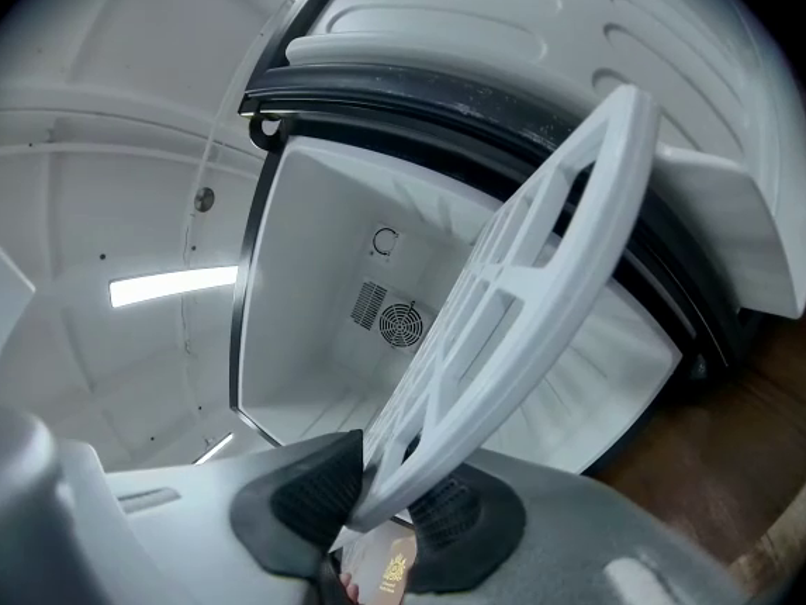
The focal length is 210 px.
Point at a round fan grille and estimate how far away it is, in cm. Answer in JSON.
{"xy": [401, 327], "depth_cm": 37.9}
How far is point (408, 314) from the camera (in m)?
0.369
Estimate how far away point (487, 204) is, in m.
0.122
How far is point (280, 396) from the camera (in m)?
0.345
